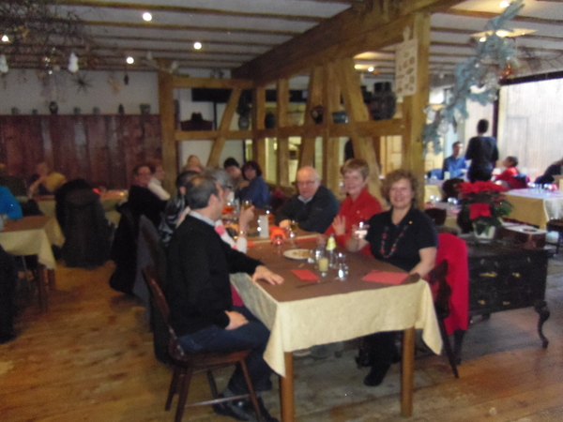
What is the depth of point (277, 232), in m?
3.406
